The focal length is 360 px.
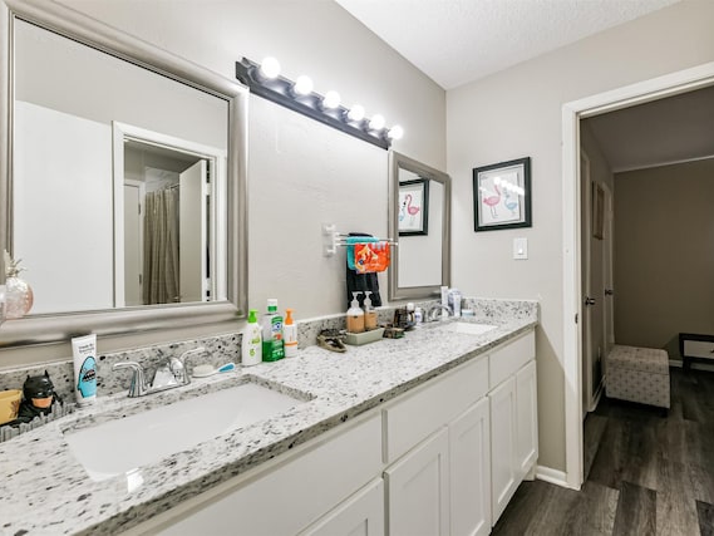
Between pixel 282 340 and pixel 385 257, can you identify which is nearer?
pixel 282 340

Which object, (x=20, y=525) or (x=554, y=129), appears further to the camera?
(x=554, y=129)

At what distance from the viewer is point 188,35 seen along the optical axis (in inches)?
44.4

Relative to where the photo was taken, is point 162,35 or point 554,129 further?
point 554,129

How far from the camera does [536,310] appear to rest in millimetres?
2023

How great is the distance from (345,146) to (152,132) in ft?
2.72

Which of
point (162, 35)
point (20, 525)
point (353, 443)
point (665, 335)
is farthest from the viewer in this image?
point (665, 335)

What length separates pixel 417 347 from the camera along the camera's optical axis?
1415 mm

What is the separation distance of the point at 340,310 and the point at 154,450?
903mm

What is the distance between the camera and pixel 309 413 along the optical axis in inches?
30.8

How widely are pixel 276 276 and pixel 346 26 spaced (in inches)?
47.9

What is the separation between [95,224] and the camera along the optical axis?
936 millimetres

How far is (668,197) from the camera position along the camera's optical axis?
13.4ft

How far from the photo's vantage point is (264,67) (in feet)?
4.19

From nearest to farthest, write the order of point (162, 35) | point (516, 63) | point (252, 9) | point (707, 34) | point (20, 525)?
point (20, 525), point (162, 35), point (252, 9), point (707, 34), point (516, 63)

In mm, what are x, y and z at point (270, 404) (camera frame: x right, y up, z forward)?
(-243, -385, 1019)

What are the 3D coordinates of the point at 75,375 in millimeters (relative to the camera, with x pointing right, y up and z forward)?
(-648, -249, 836)

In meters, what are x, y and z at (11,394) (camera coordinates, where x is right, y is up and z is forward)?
(-0.70, -0.26, 0.73)

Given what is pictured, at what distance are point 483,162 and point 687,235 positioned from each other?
334 centimetres

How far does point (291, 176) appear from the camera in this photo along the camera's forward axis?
1420mm

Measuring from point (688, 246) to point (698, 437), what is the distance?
250cm

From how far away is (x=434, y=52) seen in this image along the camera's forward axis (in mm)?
1983

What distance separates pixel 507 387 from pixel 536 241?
33.8 inches
